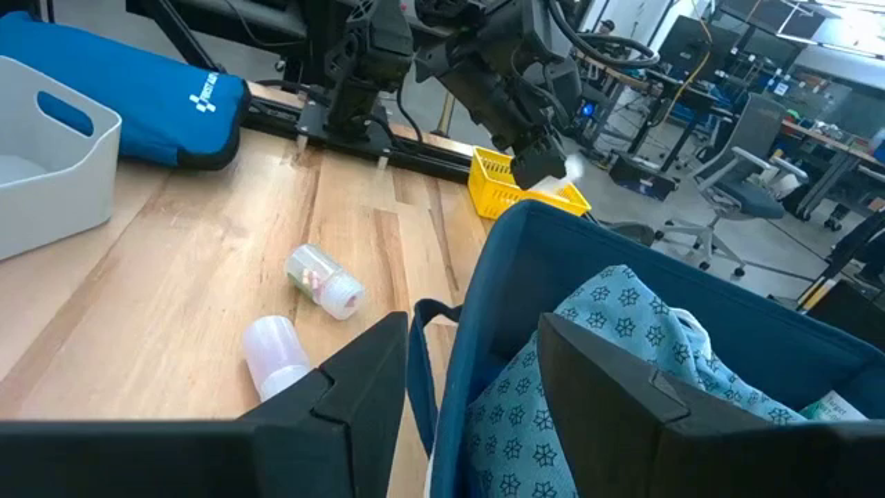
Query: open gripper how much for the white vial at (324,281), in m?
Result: Approximately 0.032 meters.
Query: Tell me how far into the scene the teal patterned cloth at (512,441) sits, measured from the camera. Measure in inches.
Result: It's about 9.1 inches away.
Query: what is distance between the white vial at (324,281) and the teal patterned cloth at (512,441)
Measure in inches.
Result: About 7.2 inches, straight-line.
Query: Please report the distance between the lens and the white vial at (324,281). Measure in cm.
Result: Looks like 34.0 centimeters.
